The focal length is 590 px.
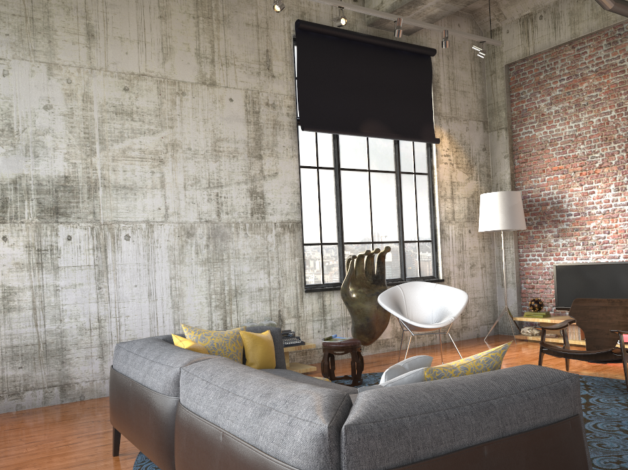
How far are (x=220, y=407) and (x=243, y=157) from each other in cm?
512

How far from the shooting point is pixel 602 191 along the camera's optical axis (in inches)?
328

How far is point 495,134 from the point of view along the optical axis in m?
9.72

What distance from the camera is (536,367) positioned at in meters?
2.48

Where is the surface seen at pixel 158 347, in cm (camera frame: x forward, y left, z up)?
(366, 98, -71)

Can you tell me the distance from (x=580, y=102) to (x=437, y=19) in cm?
240

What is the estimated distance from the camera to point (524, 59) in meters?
9.34

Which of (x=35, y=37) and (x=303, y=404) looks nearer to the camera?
(x=303, y=404)

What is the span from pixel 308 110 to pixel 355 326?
2.90 m

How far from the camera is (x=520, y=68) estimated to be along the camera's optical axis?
9444 mm

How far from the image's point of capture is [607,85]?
8271 millimetres

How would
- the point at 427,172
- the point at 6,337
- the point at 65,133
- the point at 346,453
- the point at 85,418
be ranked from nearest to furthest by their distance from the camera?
the point at 346,453 → the point at 85,418 → the point at 6,337 → the point at 65,133 → the point at 427,172

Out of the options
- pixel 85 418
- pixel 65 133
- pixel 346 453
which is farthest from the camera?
pixel 65 133

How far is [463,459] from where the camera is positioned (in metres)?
1.98

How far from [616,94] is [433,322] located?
13.7 feet

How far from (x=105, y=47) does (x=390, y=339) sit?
5.26m

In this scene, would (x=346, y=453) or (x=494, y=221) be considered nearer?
(x=346, y=453)

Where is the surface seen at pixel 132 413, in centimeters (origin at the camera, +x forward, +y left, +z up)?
(346, 108, -107)

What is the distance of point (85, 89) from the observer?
20.6 ft

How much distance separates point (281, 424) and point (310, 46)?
667 cm

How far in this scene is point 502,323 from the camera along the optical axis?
31.5 feet

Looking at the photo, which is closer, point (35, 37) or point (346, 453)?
point (346, 453)

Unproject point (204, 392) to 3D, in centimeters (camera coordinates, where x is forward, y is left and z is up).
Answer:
(265, 50, -72)
